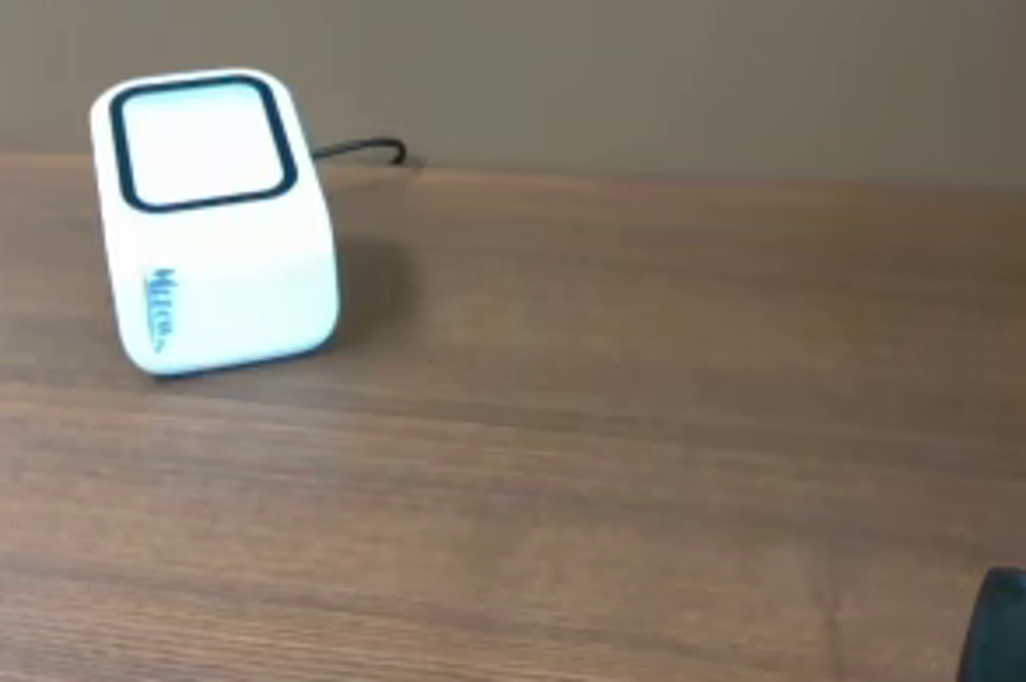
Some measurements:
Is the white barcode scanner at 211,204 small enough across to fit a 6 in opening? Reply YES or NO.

YES

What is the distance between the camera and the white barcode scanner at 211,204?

457 mm

